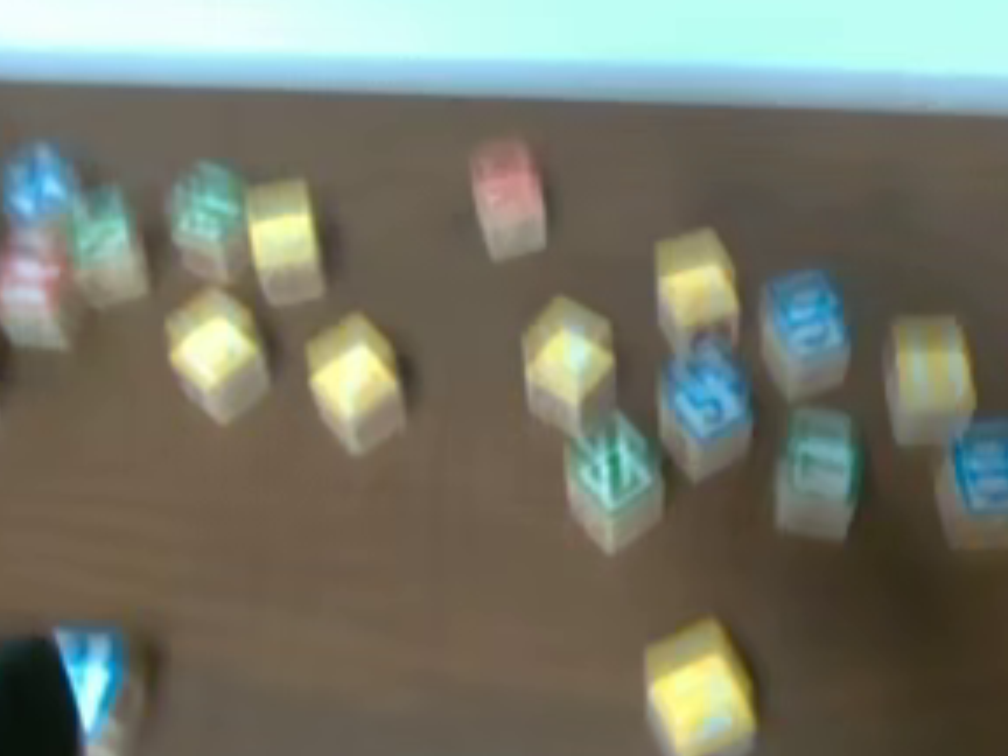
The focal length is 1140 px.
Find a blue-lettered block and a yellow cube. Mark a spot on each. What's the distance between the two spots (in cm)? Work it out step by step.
Blue-lettered block: at (988, 488), depth ≈ 46.5 cm
Yellow cube: at (351, 355), depth ≈ 50.6 cm
Gap across the image ≈ 27.5 cm
Depth gap = 50.6 − 46.5 = 4.1 cm
Distance = √(gap across the image² + depth gap²) = √(27.5² + 4.1²) = 27.8 cm
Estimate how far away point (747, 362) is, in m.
0.542
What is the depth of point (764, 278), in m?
0.576
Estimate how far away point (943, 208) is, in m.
0.608
